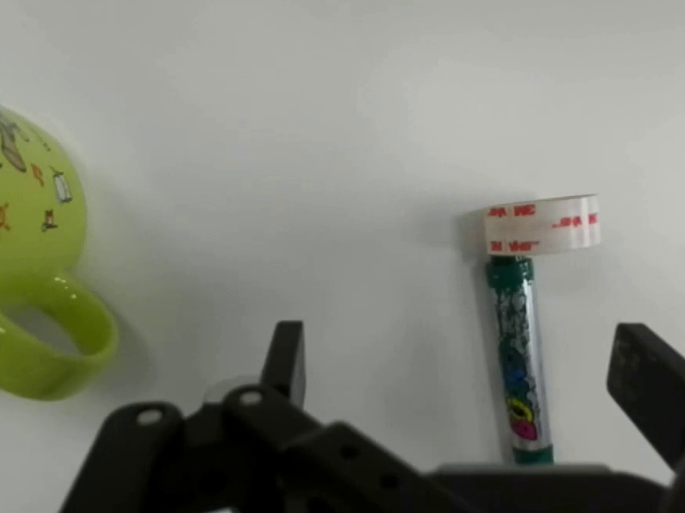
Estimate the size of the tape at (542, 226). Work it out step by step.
Physical size ≈ 4.1 cm
Opposite edges: (485, 233), (598, 220)
Size in the image = √((598 − 485)² + (233 − 220)²) = 114 px
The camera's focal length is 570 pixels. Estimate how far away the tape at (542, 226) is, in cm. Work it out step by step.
Distance from the camera = focal length × physical size ÷ size in the image = 570 × 4.1 ÷ 114 = 20.5 cm
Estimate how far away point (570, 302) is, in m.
0.254
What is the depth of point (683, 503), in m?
0.078
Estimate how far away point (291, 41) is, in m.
0.225
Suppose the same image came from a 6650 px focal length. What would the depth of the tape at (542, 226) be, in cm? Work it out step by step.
Distance from the camera = focal length × physical size ÷ size in the image = 6650 × 4.1 ÷ 114 = 239.2 cm
